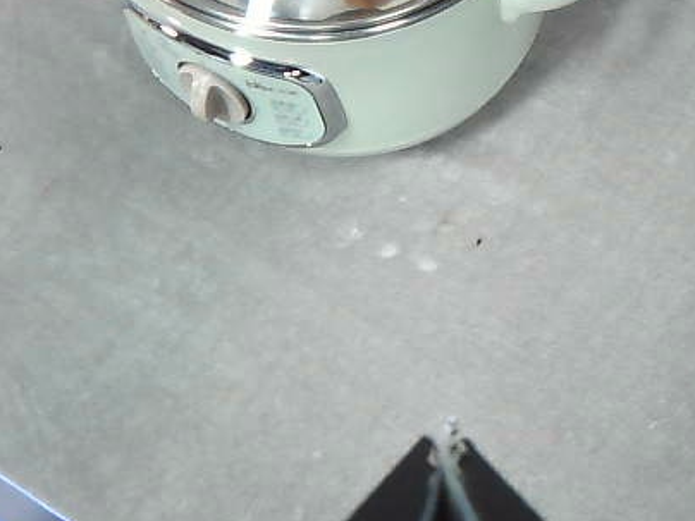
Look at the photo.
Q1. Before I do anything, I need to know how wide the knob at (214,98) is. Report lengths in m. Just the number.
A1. 0.037

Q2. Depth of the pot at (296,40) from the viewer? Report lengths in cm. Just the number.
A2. 34.9

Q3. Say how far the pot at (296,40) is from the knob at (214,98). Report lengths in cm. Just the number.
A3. 6.7

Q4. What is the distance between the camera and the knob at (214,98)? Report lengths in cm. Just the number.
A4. 39.2

